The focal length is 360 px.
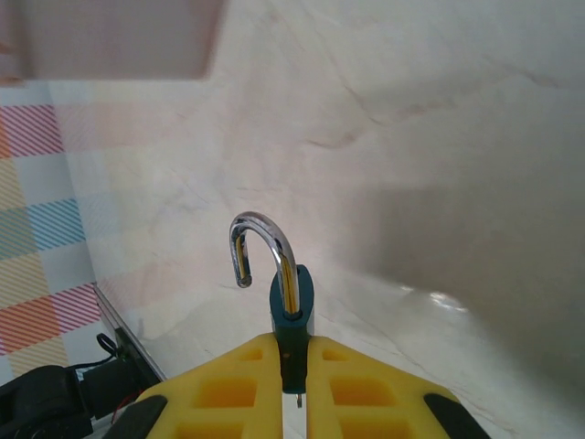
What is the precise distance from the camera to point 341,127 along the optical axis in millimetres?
112

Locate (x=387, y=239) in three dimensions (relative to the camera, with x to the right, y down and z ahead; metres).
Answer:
(0.030, 0.006, 0.108)

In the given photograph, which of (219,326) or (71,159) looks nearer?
(219,326)

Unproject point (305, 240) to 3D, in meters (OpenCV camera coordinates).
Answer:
(0.007, 0.007, 0.139)

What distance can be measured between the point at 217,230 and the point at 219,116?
0.064 meters

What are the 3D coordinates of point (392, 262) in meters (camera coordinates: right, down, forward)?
(0.031, 0.012, 0.108)

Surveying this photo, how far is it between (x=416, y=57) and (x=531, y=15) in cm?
2.5

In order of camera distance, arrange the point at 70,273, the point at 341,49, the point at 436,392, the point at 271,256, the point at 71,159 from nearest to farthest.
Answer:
the point at 436,392, the point at 341,49, the point at 271,256, the point at 71,159, the point at 70,273

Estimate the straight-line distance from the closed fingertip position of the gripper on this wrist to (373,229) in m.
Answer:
0.045

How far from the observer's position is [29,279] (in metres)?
0.669

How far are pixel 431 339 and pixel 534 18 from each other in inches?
3.18

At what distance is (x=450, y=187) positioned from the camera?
0.289ft

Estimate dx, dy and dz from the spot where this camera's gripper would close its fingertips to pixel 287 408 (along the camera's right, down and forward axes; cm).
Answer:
(-0.2, 6.0, 8.9)

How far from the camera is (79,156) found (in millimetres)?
509

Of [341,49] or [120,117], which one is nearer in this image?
[341,49]

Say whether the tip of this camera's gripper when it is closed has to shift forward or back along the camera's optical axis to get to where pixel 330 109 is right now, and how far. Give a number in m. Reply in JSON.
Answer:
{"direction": "forward", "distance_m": 0.021}

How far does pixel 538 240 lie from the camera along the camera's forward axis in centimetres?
7.5

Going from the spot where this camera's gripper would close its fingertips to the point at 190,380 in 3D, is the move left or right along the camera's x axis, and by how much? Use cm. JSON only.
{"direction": "left", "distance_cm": 2.1}

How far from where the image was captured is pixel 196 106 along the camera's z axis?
0.609ft

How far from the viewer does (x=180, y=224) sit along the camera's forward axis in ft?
0.802

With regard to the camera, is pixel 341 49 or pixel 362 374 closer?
pixel 362 374

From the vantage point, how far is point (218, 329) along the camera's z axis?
0.233 meters

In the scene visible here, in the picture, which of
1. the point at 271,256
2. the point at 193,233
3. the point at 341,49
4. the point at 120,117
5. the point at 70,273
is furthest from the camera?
the point at 70,273

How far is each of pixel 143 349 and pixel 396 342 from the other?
42.6cm

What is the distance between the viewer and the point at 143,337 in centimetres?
43.7

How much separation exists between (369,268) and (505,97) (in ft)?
0.201

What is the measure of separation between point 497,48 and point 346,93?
0.042 metres
